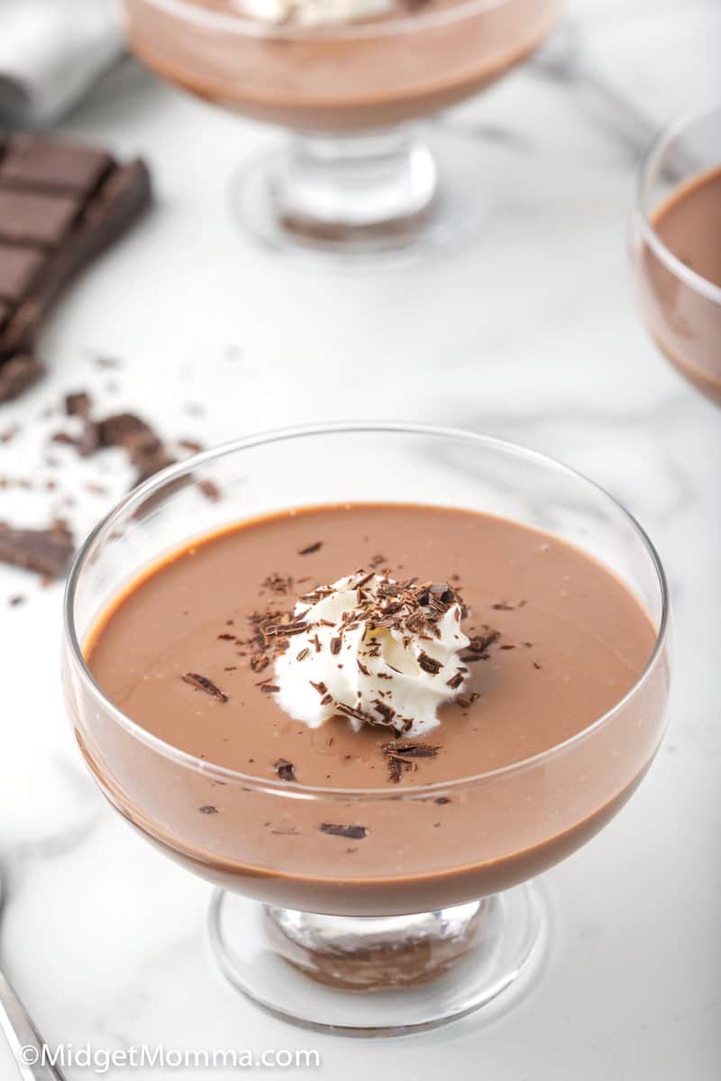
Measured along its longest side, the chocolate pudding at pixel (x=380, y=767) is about 101 mm.
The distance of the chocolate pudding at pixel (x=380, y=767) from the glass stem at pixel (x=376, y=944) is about 50 mm.
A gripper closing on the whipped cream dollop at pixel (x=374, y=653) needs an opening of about 34 mm.
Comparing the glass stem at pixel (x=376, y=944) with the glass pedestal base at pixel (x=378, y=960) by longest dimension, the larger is the glass pedestal base.
